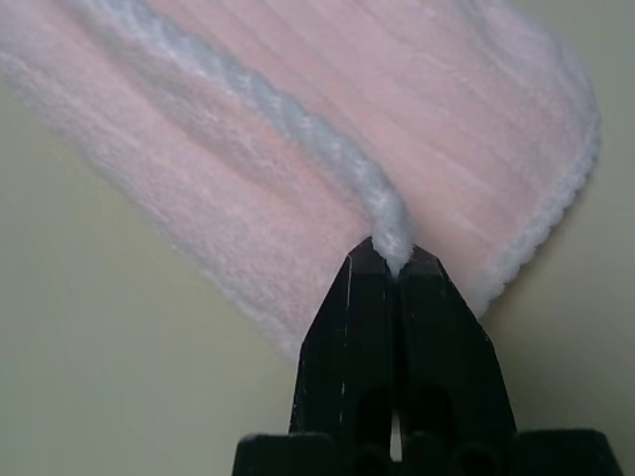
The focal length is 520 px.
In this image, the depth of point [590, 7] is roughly 216 millimetres.
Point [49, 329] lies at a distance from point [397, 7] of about 173 millimetres.
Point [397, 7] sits 192 millimetres from the camera.
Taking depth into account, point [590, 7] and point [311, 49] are 127 millimetres apart.
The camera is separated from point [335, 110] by 184 millimetres.
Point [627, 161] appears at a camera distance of 201 millimetres.
